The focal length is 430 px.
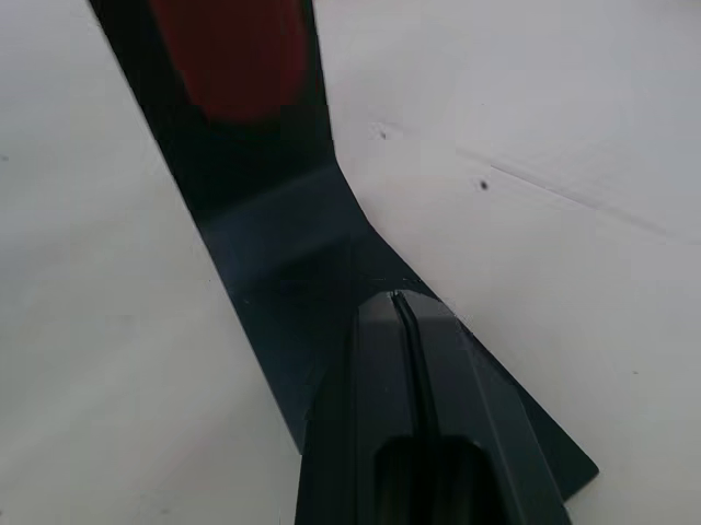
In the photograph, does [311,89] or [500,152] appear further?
[500,152]

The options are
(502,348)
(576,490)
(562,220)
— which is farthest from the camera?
(562,220)

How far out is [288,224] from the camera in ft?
0.435

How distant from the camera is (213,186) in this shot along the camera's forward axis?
0.400 ft

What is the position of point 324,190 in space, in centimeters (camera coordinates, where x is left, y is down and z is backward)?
(0.8, -2.3, -13.9)

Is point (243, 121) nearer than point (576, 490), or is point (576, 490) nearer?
point (576, 490)

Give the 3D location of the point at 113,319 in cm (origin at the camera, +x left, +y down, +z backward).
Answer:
(7.0, 1.7, -12.7)

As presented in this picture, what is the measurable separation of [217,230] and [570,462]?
0.358 feet

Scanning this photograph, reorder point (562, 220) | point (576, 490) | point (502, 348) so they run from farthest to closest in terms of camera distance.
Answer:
point (562, 220)
point (502, 348)
point (576, 490)

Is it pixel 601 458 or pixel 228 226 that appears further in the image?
pixel 228 226

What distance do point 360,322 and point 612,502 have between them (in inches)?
2.63

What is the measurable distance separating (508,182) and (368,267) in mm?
66

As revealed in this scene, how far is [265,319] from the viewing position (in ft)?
0.391

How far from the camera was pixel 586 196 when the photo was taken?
147mm

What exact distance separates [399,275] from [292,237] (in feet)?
0.111

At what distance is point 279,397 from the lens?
0.344 feet

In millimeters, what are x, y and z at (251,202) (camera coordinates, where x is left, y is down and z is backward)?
(30, -18, -131)

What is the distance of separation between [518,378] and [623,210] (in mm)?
76

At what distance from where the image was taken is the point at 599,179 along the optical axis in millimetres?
152

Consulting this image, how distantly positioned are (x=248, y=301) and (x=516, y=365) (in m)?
0.074

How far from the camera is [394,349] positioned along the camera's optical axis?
68 millimetres

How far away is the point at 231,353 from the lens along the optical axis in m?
0.115

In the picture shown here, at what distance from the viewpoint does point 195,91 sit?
0.326 ft
